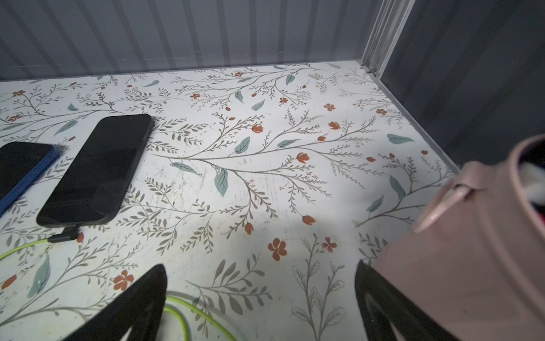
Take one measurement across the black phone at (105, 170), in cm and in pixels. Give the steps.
Actual span ≈ 14.6 cm
Opposite edges: (70, 224), (142, 114)
Apparent span = √((142 − 70)² + (224 − 114)²) = 131 px
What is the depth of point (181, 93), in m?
0.32
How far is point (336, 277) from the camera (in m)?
0.15
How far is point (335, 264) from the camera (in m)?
0.16
